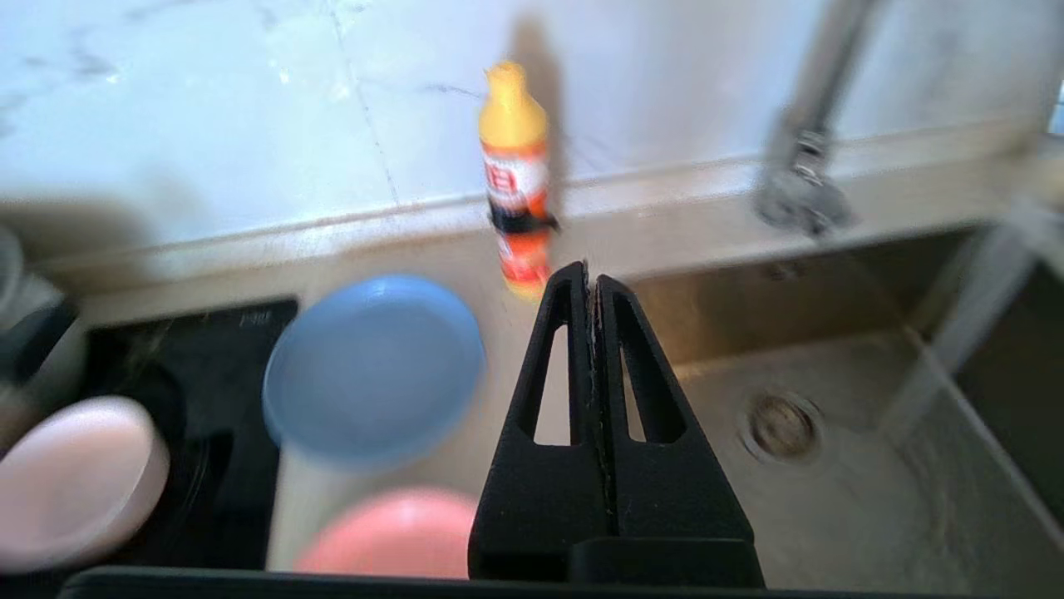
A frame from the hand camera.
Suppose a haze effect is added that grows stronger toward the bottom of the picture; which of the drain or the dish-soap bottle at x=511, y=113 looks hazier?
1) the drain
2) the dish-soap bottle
1
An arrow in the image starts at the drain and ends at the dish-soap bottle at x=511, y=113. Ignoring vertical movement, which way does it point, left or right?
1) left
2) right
1
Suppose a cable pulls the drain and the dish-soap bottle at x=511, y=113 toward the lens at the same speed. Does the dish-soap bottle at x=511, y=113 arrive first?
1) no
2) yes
2
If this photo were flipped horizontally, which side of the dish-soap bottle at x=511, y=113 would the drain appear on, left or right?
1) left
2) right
1
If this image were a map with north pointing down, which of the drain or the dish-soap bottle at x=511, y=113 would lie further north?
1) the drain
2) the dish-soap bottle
1
